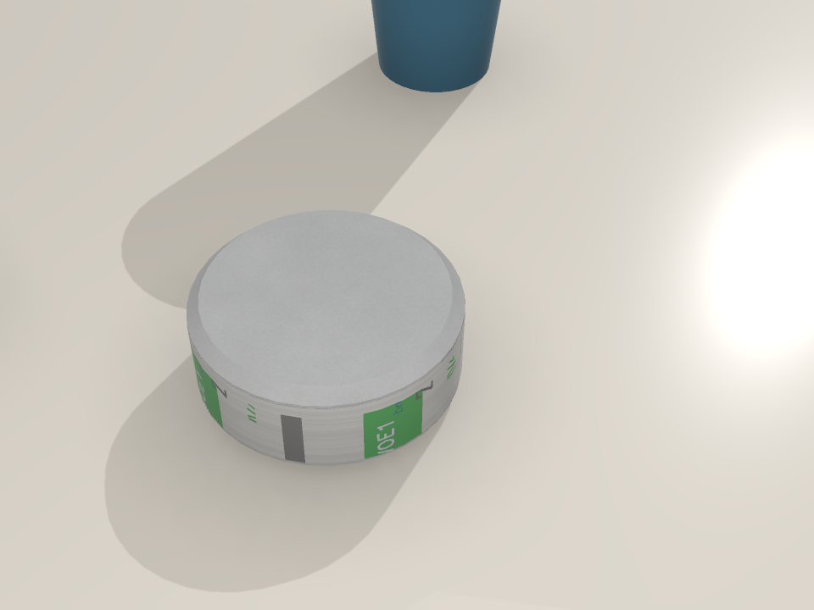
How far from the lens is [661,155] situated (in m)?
0.452

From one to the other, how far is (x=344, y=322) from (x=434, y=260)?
0.038 metres

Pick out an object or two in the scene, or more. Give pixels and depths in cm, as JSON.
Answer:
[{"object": "can", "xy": [326, 336], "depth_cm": 33.0}]

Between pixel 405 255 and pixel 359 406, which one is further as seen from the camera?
pixel 405 255

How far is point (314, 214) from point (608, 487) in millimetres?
127

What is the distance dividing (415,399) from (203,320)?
0.067 m

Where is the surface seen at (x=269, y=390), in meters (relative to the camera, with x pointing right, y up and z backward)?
(-0.039, -0.024, -0.318)

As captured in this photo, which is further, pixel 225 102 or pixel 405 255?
pixel 225 102

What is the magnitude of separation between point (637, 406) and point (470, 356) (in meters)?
0.056

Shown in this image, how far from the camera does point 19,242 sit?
41.1cm

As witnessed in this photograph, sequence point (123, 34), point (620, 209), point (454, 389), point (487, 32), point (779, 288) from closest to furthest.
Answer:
1. point (454, 389)
2. point (779, 288)
3. point (620, 209)
4. point (487, 32)
5. point (123, 34)

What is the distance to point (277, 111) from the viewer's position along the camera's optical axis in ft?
1.546

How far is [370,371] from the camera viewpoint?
320 mm

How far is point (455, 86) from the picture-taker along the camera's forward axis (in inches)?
18.98

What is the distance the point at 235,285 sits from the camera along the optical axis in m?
0.345

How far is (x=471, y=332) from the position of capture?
0.380m

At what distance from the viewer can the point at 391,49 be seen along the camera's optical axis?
475mm

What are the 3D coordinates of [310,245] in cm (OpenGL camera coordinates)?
(-3.0, 1.9, -35.8)
